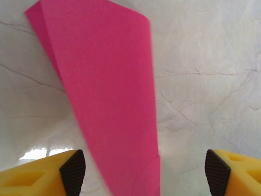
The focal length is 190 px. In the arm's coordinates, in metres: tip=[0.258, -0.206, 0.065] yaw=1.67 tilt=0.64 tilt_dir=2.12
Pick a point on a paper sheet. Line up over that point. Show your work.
Paper sheet: pixel (108, 93)
Going straight down, the gripper lands at: (108, 129)
Gap right in the image ≈ 0.001 m
Gap up in the image ≈ 0.026 m
Image right, in the arm's axes = (cos(yaw), sin(yaw)) = (cos(1.67), sin(1.67)) = (-0.099, 0.995)
Image up, in the arm's axes = (-sin(yaw), cos(yaw)) = (-0.995, -0.099)
Move = gap right × image right + gap up × image up = 0.001 × (-0.099, 0.995) + 0.026 × (-0.995, -0.099) = (-0.026, -0.002) m
Goal = tip + move = (0.258, -0.206) + (-0.026, -0.002) = (0.232, -0.208) m
Length of the move = √((-0.026)² + (-0.002)²) = 0.026 m
Lined up before the move (within 0.02 m)? 0.026 ≥ 0.02, so no
